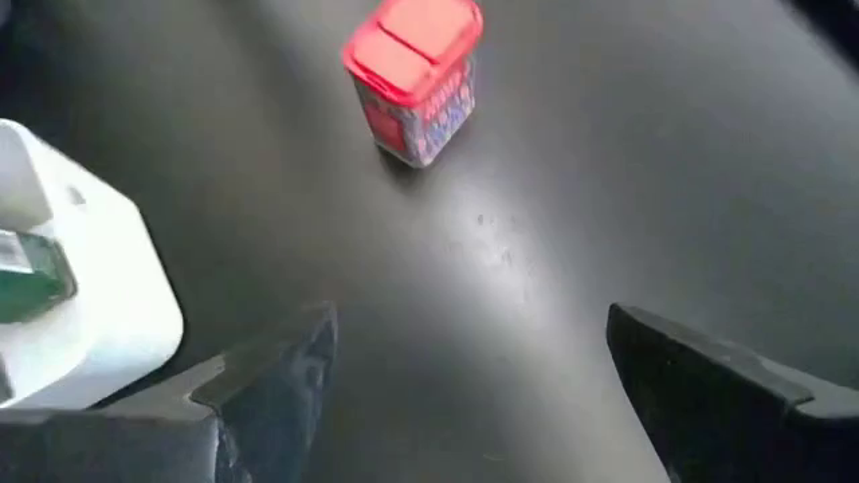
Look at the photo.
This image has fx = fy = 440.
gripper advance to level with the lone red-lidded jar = 13.2 cm
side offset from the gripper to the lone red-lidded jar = left by 2.0 cm
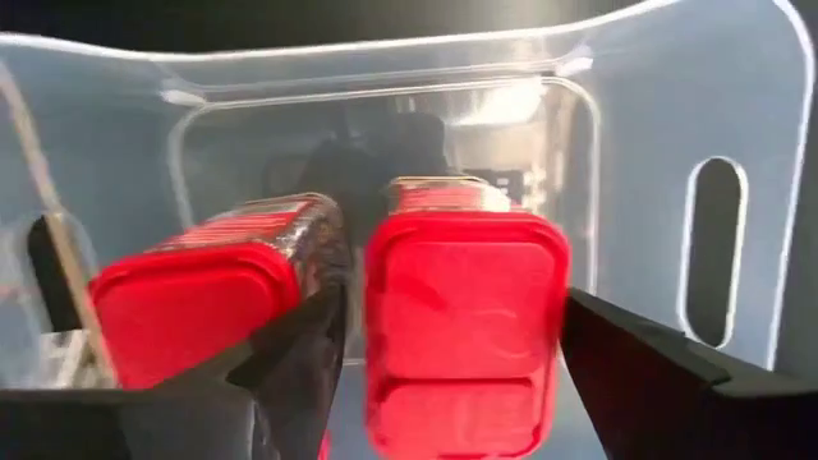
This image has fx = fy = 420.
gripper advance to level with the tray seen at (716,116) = 8.7 cm
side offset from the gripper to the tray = right by 11.8 cm
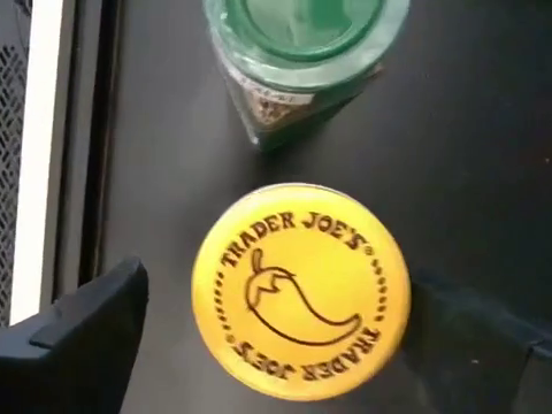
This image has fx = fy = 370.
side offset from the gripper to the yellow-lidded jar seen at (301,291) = right by 0.5 cm
